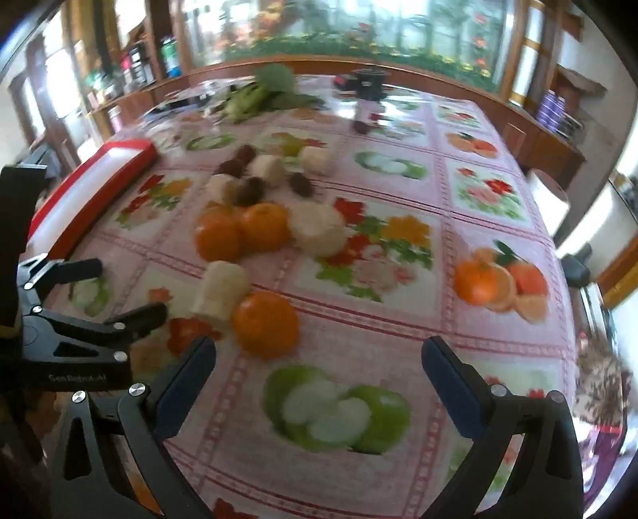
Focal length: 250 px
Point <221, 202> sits 22.3 cm from the camera.
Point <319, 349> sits 14.8 cm from the camera.
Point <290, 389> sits 13.4 cm from the camera.
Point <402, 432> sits 11.4 cm from the camera.
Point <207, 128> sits 33.4 cm from the camera.
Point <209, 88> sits 49.5 cm from the camera.
